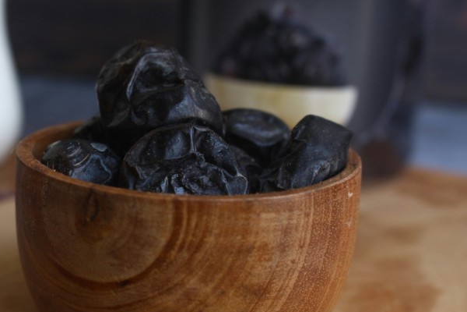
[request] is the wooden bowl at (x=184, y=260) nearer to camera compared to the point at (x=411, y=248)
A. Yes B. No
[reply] A
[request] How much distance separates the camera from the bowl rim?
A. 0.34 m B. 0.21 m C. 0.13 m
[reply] A
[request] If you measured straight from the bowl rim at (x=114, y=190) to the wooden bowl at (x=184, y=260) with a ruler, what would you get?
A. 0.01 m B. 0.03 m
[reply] B
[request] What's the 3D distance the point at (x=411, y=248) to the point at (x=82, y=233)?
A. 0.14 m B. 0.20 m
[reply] B
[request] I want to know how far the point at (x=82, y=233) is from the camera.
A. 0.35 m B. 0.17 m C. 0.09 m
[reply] A
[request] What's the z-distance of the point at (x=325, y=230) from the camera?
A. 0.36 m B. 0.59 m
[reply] A
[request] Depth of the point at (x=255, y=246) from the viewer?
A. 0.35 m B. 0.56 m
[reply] A
